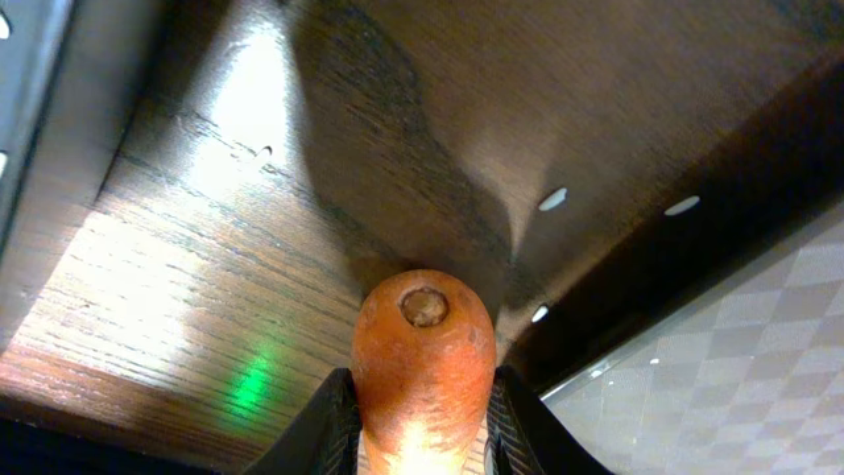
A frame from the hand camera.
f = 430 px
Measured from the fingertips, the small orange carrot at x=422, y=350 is 1 in away.
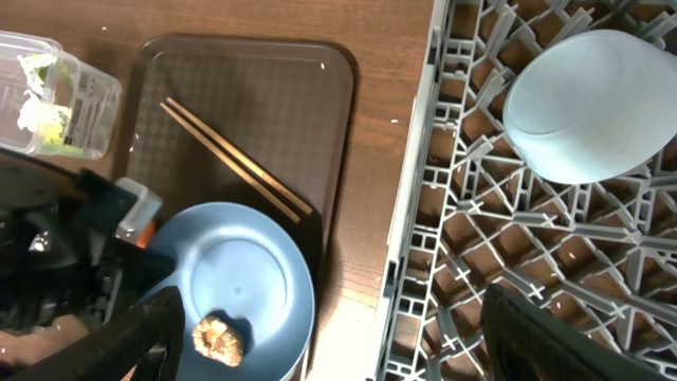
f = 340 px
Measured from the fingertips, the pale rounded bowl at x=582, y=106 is 10 in away.
